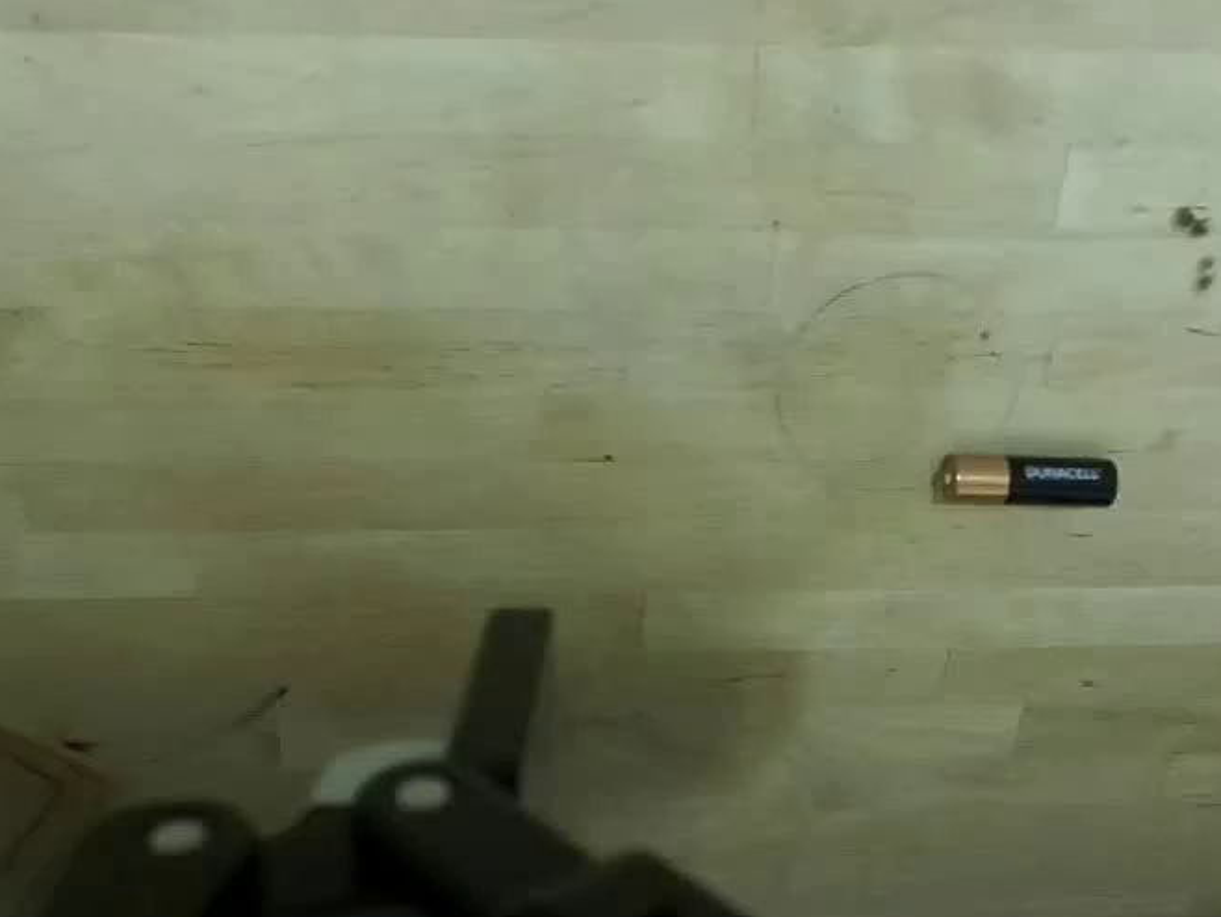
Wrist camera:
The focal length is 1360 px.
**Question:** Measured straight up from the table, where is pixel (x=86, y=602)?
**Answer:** It's 0mm up.

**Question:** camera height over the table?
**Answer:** The camera is at 336mm.

